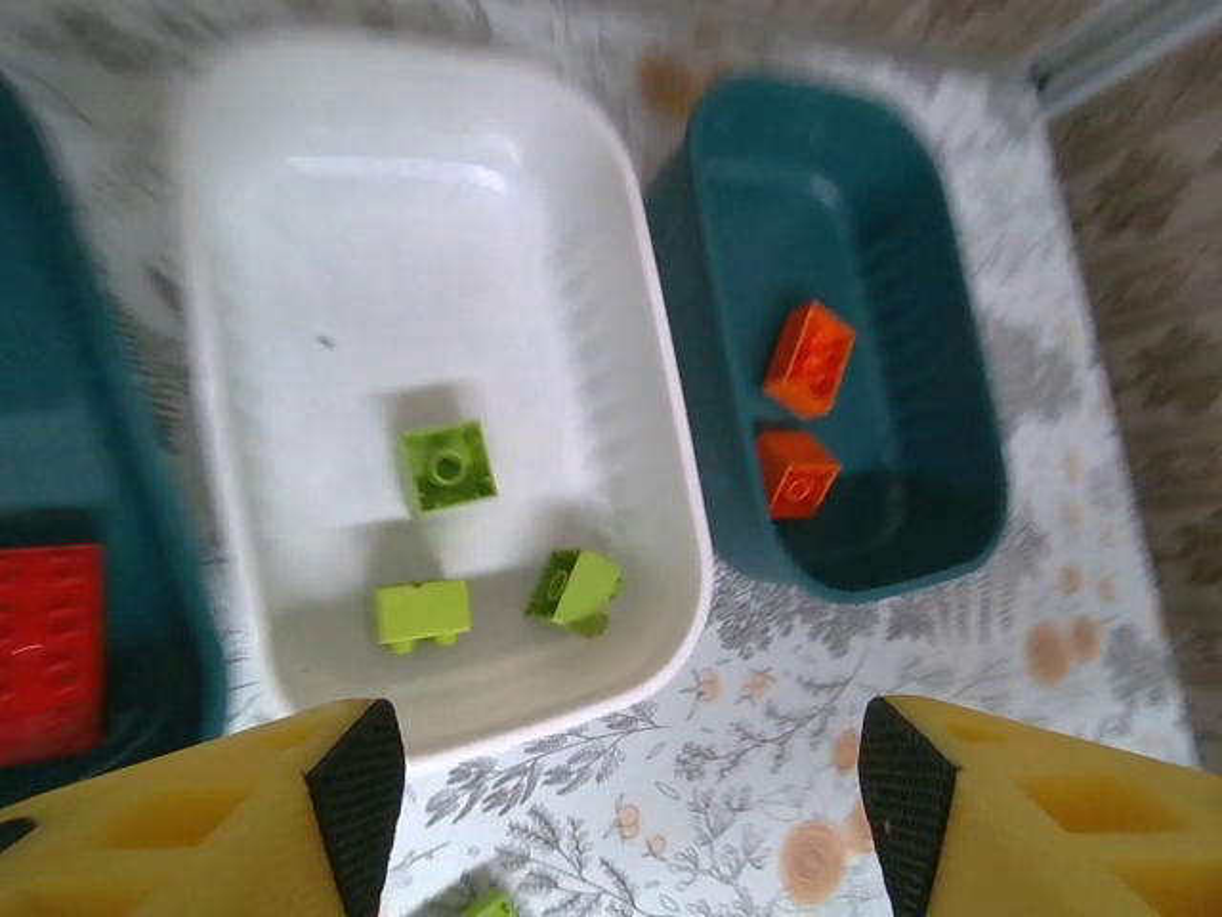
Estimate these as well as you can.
Quick check: is the orange lego @ (808, 363) narrow enough for fingers that open to 0.02 meters? Answer yes or no.
no

Moving the red lego @ (48, 583) horizontally to reach the orange lego @ (808, 363): right or left?
right

In image coordinates, must the red lego @ (48, 583) move up or down to reach the orange lego @ (808, 363)?
up

Destination is the orange lego @ (808, 363). Moving the red lego @ (48, 583) there: closer to the camera or farther from the camera?
farther

